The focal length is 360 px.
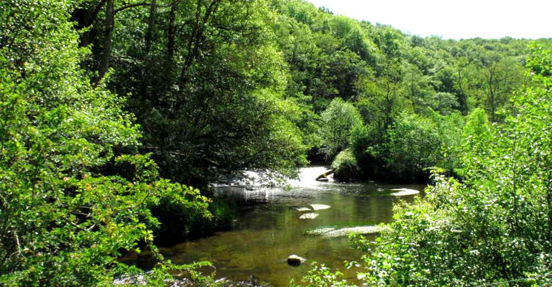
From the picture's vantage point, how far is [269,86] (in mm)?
20375

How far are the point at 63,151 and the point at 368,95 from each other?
41649mm

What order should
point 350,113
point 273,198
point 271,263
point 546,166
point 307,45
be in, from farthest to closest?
point 307,45 > point 350,113 > point 273,198 > point 271,263 > point 546,166

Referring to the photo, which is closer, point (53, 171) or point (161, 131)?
point (53, 171)

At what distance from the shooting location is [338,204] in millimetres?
20422

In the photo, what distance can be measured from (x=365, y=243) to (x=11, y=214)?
4.73 metres

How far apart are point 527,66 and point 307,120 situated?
123 feet

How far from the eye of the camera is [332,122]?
44969 millimetres

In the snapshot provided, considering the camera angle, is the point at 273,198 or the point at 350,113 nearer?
the point at 273,198

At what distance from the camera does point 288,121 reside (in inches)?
803

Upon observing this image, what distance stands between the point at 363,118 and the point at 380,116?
9842mm

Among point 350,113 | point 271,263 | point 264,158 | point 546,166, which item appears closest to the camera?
point 546,166

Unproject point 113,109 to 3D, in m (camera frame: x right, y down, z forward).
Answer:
(-3.91, -0.83, 8.73)

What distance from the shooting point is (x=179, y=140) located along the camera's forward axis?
1534 cm

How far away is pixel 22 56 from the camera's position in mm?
6734

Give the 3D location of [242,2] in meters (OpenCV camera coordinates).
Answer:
(-1.74, -7.29, 18.72)

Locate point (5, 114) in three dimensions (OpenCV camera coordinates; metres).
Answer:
(-2.72, -0.30, 3.64)

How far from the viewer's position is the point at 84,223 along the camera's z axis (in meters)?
4.30

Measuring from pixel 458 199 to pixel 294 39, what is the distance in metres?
53.8

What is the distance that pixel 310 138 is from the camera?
25.9m

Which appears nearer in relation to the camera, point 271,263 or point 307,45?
point 271,263

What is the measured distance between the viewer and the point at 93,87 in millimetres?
11750

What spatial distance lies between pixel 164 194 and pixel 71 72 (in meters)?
3.67
